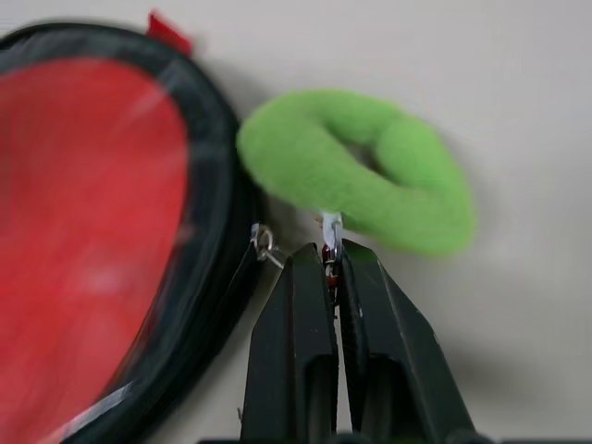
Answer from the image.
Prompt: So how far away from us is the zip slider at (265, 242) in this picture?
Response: about 0.118 metres

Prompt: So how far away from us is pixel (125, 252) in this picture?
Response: about 0.127 metres

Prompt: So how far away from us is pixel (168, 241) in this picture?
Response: about 0.120 metres

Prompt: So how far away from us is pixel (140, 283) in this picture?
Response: about 0.120 metres

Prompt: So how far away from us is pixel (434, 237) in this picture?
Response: about 0.105 metres

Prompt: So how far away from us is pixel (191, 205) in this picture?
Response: about 0.121 metres

